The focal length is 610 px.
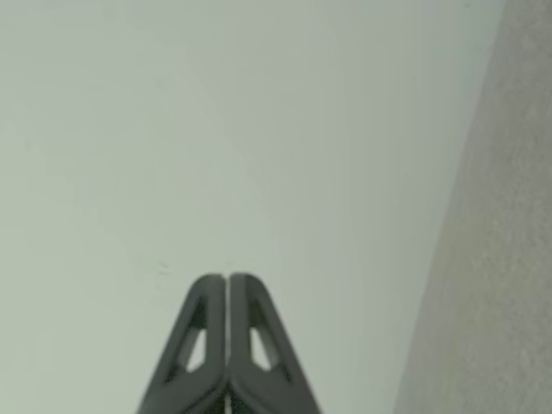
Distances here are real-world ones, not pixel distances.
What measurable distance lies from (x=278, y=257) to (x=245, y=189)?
95 millimetres

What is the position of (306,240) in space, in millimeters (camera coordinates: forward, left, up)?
(687, -34, -37)

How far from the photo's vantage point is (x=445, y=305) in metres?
0.415

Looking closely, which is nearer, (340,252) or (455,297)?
(455,297)

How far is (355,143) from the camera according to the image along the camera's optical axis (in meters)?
0.632

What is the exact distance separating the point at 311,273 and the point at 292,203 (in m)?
0.097

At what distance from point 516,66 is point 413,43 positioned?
26.6 centimetres

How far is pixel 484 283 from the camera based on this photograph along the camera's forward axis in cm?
34.8

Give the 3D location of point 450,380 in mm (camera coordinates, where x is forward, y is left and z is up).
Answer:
(391, -111, -111)

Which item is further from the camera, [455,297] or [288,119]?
[288,119]

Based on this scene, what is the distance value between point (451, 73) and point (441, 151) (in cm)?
8.0

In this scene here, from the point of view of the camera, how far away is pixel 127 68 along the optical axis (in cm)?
58.7

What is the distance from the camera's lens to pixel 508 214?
0.321 meters

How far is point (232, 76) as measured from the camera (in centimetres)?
59.4

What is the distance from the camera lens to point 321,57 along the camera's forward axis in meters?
0.588

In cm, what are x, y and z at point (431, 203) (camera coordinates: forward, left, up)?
(66.7, -16.4, 0.4)

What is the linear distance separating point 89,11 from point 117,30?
0.030 m

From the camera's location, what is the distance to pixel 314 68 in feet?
1.945

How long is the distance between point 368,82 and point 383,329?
313mm

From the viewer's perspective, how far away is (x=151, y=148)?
62.8 centimetres
